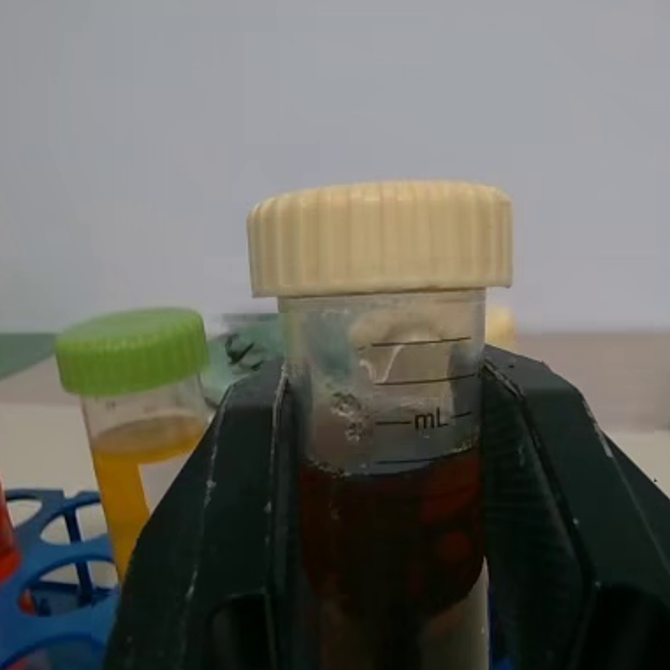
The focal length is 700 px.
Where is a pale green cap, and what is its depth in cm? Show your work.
Position in the image: (115, 354)
Edges: (59, 363), (205, 339)
Span in pixels = sqrt((205 - 59)^2 + (363 - 339)^2) = 148 px
Real span: about 3.4 cm
Depth = focal length * real span / span in pixels = 700 * 3.4 / 148 = 16.1 cm
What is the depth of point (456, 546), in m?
0.085
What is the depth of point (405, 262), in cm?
7.6
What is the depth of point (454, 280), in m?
0.078
